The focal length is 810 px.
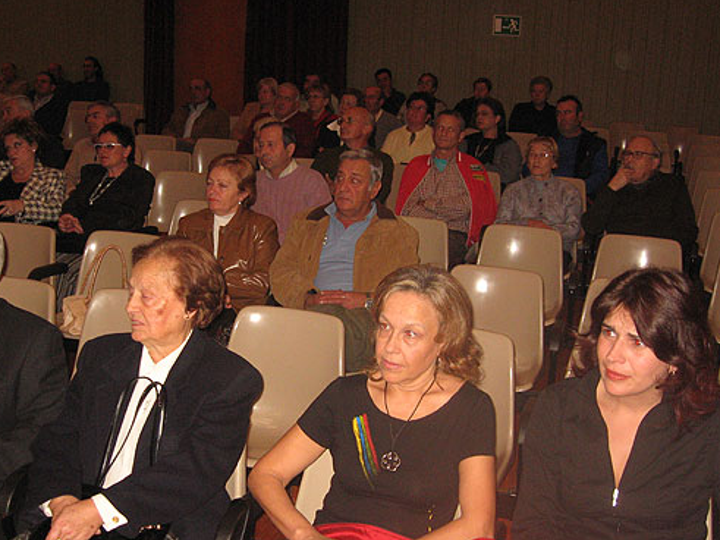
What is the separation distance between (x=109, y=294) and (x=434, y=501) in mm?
1506

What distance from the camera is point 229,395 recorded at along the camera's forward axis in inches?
86.8

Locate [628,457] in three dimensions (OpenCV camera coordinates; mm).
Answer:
(669, 467, 2045)

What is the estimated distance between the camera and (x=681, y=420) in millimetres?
2025

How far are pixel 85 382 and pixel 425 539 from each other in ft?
3.46

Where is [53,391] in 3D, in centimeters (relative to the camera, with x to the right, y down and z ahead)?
(-93, 37, 240)

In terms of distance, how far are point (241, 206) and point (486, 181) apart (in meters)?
2.03

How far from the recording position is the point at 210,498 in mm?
2202

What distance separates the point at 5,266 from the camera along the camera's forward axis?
8.45ft

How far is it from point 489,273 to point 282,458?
1886 mm

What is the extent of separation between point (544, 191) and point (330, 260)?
6.31 ft

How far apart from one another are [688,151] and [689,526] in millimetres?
8665

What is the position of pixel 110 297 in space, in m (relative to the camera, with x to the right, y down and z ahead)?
(-0.92, 0.10, 2.96)

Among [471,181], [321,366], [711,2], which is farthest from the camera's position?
[711,2]

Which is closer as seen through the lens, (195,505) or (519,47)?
(195,505)

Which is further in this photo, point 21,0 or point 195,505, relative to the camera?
point 21,0

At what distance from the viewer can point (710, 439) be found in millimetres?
2006

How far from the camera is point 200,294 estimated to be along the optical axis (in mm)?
2344

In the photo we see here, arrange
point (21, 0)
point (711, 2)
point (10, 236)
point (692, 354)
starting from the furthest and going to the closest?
point (21, 0) → point (711, 2) → point (10, 236) → point (692, 354)

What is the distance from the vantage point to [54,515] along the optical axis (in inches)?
79.2

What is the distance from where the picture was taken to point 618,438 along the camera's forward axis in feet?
6.84

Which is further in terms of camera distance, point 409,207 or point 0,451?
point 409,207

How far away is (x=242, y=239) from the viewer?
3.99 metres
